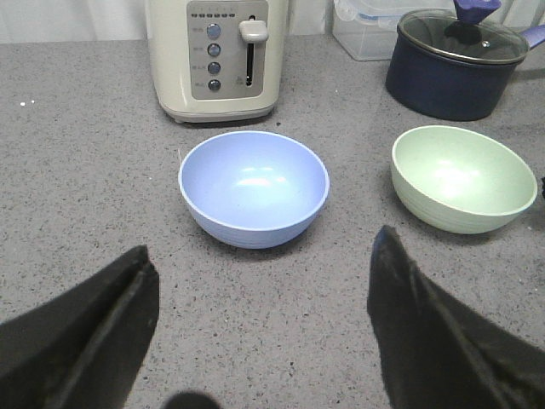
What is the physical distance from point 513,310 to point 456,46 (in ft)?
1.086

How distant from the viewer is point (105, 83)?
57.3 cm

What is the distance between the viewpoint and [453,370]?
0.076 metres

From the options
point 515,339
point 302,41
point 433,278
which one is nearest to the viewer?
point 515,339

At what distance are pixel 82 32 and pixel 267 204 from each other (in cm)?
45.8

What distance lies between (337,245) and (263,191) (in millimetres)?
92

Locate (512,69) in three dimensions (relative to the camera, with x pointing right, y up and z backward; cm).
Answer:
(29.9, 14.5, -52.6)

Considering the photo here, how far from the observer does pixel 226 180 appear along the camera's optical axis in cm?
41.7

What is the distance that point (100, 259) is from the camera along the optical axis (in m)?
0.357

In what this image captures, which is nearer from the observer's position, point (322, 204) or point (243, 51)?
point (322, 204)

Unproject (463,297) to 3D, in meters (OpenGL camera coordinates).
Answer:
(0.161, -0.095, -0.355)

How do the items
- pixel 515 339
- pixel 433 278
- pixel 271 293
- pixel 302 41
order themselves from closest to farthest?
pixel 515 339, pixel 271 293, pixel 433 278, pixel 302 41

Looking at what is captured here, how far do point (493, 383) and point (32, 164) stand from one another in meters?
0.472

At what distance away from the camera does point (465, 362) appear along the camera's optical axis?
2.89 inches

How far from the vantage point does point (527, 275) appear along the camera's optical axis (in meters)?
0.377

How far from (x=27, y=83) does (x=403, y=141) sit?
0.483 metres

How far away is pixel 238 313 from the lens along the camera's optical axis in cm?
32.9

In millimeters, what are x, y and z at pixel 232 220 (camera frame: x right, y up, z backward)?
(-39, -33, -391)

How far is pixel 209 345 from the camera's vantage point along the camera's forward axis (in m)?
0.308

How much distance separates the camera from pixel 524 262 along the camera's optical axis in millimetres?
388

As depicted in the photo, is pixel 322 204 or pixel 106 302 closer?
pixel 106 302

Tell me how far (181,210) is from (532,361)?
1.197ft
